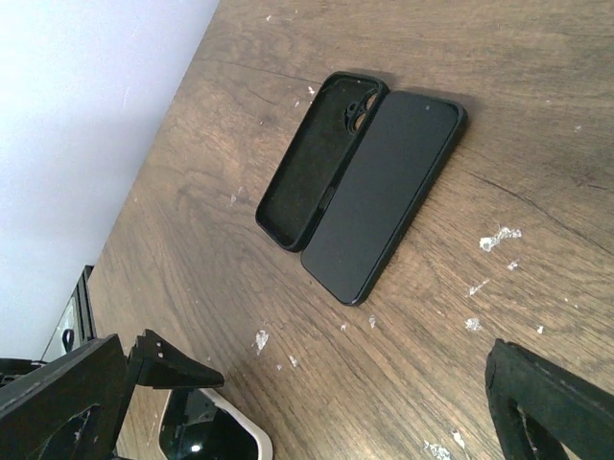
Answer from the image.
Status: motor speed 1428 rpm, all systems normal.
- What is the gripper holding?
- Nothing
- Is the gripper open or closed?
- Open
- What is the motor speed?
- 1428 rpm
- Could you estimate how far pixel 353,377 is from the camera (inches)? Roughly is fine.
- 9 inches
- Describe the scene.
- A black phone lies beside an empty black phone case on a brown wood-grain surface with scattered pale marks. Dark gripper fingers reach in from the lower left and right, and a glossy black object with a white rim is partly visible at the bottom left. A plain pale surface fills the upper left.
